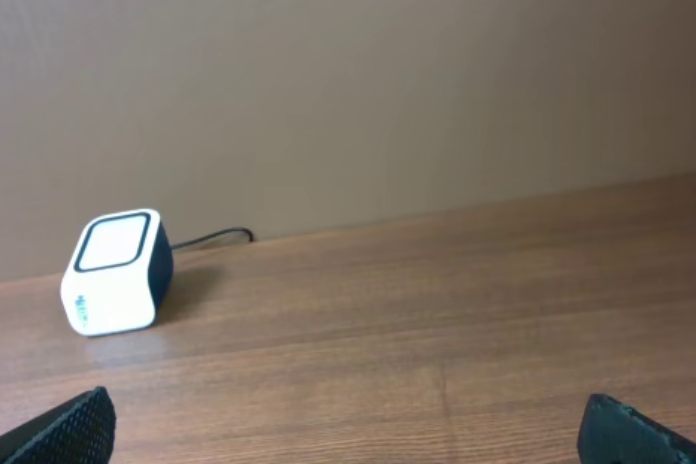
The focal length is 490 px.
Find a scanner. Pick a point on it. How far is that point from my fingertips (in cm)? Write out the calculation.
Where the fingertips would meet: at (345, 416), depth ≈ 9.5 cm
Scanner: at (118, 275), depth ≈ 46.9 cm
Ahead = object depth - fingertip depth = 46.9 - 9.5 = 37.4 cm
Right of the fingertips ≈ -22.1 cm
Down from the fingertips ≈ 0.1 cm
Total distance = sqrt(ahead^2 + right^2 + down^2) = sqrt(37.4^2 + (-22.1)^2 + 0.1^2) = 43.4 cm
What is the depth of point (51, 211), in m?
0.612
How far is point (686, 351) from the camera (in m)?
0.339
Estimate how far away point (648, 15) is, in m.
0.520
